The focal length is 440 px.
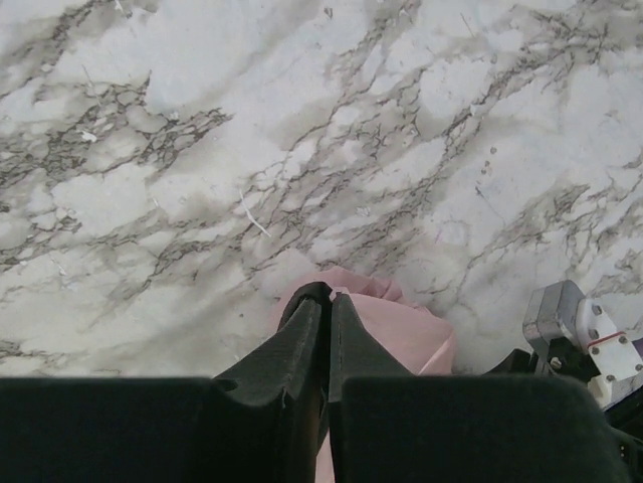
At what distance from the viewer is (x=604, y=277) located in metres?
0.381

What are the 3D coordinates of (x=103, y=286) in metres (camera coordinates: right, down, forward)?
(-0.146, 0.030, 0.302)

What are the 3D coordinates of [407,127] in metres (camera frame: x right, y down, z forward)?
(0.067, -0.088, 0.333)

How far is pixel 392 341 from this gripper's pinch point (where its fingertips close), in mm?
128

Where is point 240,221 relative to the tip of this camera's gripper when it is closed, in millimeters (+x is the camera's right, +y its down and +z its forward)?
(-60, -34, 167)

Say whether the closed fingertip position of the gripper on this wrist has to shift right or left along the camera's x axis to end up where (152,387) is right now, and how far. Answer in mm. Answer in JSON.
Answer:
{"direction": "left", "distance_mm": 16}

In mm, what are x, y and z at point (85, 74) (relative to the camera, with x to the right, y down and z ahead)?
(-151, -107, 290)

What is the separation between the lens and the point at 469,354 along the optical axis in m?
0.361

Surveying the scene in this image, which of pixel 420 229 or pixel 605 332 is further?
pixel 420 229

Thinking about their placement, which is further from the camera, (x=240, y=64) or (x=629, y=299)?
(x=629, y=299)

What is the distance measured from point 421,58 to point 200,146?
0.179m

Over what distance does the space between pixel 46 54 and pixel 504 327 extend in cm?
39.1

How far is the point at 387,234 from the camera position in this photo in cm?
33.7

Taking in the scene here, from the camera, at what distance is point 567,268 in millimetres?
373

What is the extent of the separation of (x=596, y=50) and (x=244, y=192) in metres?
0.323

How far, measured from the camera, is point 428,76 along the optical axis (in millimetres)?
333

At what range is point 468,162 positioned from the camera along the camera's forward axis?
0.346 metres

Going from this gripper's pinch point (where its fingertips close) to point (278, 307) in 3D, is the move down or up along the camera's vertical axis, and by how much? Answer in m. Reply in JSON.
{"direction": "down", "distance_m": 0.028}

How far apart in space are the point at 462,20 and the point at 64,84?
0.943 ft

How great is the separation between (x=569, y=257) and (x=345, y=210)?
21.0 cm

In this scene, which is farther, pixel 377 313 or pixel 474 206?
pixel 474 206

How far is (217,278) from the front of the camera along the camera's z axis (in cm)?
31.6

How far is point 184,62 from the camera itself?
30.0 centimetres

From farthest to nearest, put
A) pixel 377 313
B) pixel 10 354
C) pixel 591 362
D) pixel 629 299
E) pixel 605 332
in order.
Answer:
pixel 629 299 > pixel 10 354 > pixel 377 313 > pixel 605 332 > pixel 591 362

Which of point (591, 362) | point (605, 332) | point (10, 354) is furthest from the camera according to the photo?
point (10, 354)

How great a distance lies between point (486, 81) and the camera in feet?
1.125

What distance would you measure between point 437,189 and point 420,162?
0.085 feet
